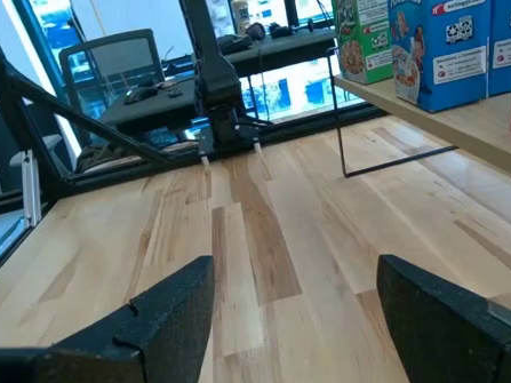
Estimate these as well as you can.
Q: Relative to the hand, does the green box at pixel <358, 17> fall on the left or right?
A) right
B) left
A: A)
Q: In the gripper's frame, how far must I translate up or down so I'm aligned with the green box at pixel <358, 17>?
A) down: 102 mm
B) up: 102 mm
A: B)
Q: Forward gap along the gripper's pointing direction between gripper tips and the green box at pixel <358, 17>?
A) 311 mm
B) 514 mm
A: A)
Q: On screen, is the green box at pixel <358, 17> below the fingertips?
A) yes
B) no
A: B)
